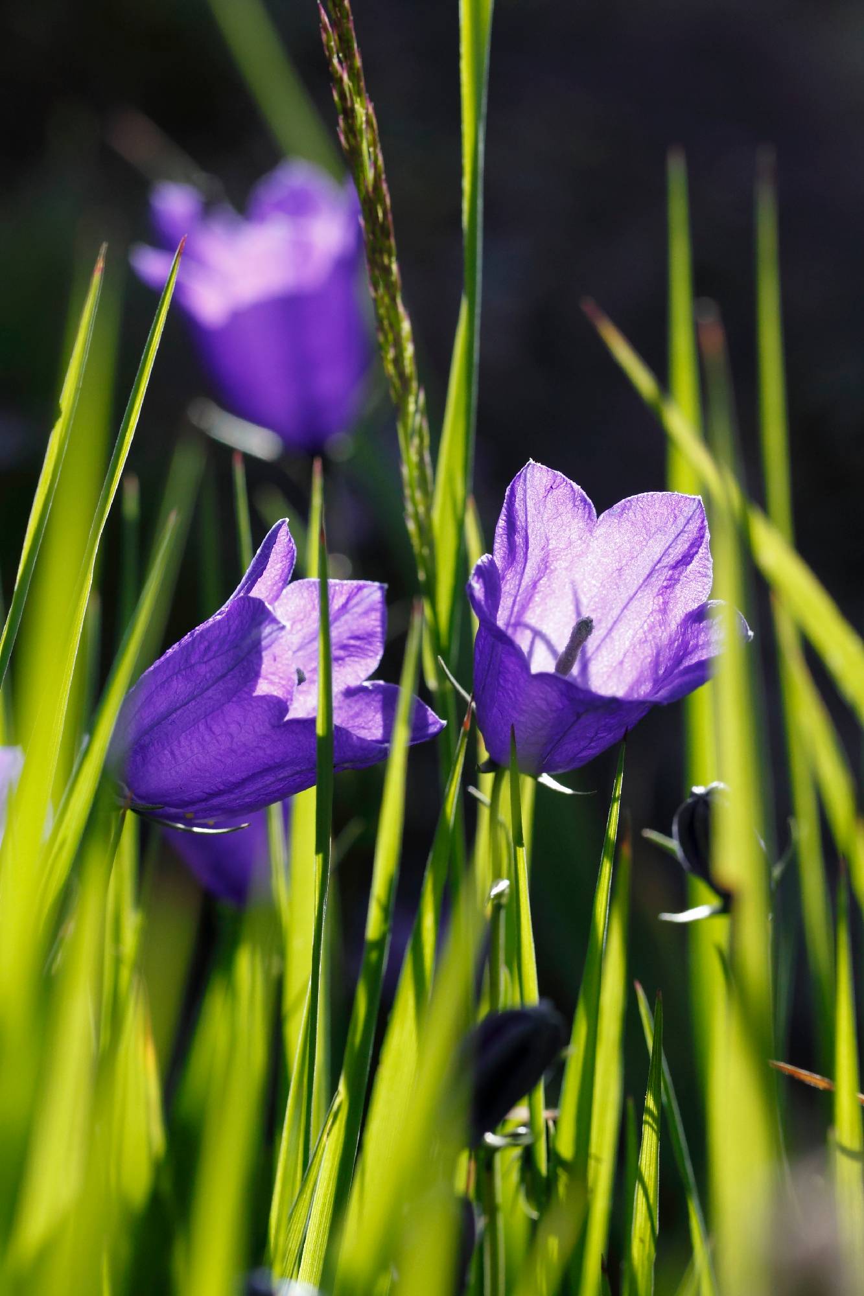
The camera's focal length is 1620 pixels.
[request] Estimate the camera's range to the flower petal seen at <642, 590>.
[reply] 0.147 meters
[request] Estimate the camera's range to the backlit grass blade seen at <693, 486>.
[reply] 0.182 meters
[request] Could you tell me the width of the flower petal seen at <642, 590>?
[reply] 0.011 meters
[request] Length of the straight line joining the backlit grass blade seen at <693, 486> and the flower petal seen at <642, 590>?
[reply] 0.039 meters
